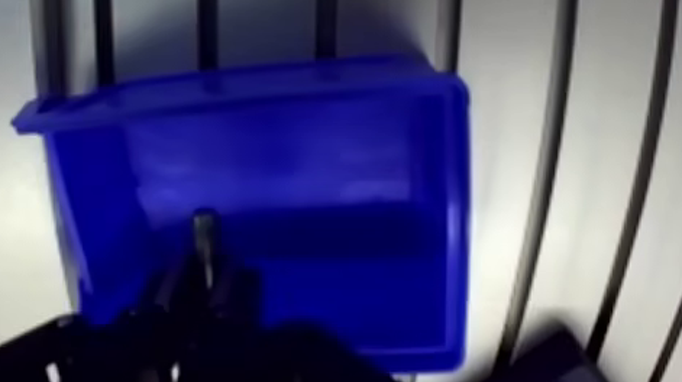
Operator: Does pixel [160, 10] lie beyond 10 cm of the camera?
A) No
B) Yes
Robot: B) Yes
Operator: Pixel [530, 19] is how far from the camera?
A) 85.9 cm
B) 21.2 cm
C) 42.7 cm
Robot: B) 21.2 cm
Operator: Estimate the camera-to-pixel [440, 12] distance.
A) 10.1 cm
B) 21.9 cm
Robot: B) 21.9 cm
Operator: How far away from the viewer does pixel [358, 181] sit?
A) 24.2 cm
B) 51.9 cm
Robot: A) 24.2 cm
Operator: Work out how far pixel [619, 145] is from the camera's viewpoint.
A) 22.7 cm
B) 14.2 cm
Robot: A) 22.7 cm
